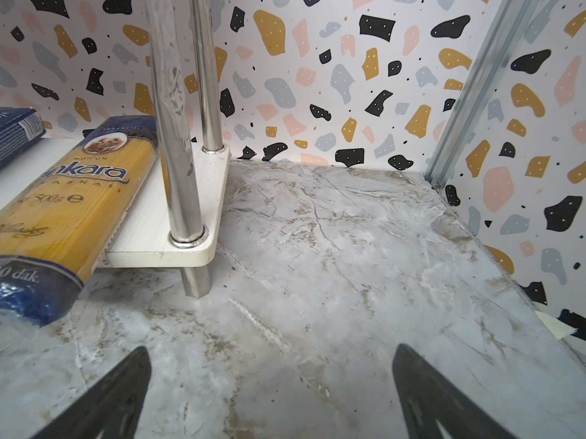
the long yellow-ended spaghetti bag at 19,269 offset from gripper (L/R)	left: 5.3 in
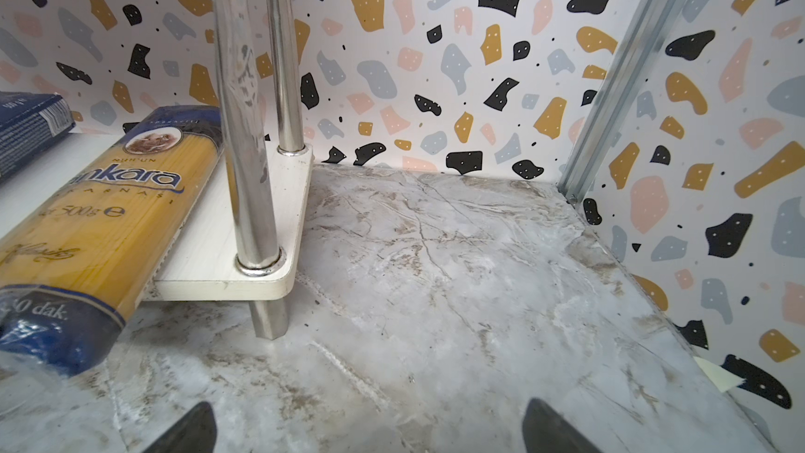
the long yellow-ended spaghetti bag at 43,299 offset from gripper (L/R)	left: 5.4 in
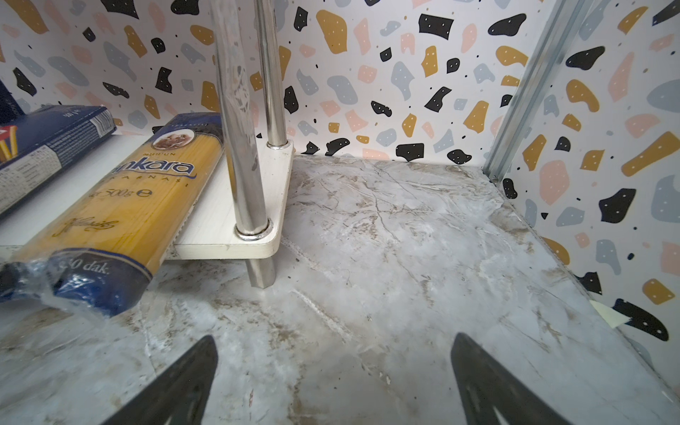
the long yellow-ended spaghetti bag at 90,261 offset from gripper (L/R)	left: 5.3 in
